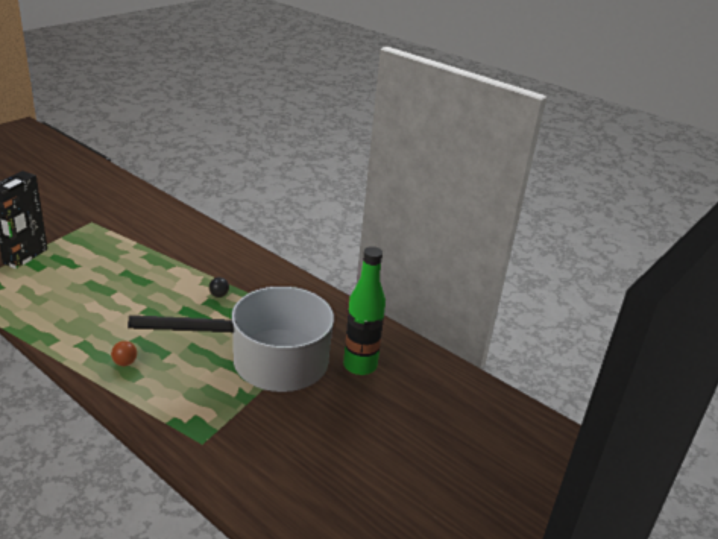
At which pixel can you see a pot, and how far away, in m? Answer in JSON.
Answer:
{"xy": [267, 325], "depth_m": 1.352}

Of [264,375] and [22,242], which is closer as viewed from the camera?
[264,375]

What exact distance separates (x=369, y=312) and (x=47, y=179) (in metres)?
1.00

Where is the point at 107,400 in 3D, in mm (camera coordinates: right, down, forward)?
(-402, 209, 1178)

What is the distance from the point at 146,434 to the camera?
112.5 cm

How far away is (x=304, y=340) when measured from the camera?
1.34m

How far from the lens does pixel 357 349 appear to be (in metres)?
1.26

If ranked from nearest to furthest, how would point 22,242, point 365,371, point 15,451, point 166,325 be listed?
point 166,325 → point 365,371 → point 22,242 → point 15,451

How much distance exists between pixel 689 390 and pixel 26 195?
1.20 m

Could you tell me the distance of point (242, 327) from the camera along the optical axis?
1.30 meters

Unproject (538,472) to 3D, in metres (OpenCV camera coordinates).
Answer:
(0.268, 0.305, 1.138)

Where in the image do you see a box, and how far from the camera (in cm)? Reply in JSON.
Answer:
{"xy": [18, 219], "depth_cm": 142.0}

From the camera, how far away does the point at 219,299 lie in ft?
4.69

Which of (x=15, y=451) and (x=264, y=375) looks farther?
(x=15, y=451)

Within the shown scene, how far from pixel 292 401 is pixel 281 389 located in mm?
29

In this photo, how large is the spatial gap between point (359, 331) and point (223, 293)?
32.0cm

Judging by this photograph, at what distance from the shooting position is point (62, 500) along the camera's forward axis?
6.743 feet

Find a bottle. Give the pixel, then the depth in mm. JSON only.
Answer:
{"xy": [366, 316], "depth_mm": 1219}

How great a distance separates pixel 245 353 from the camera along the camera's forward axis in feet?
3.98

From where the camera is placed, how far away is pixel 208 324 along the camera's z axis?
3.950 ft
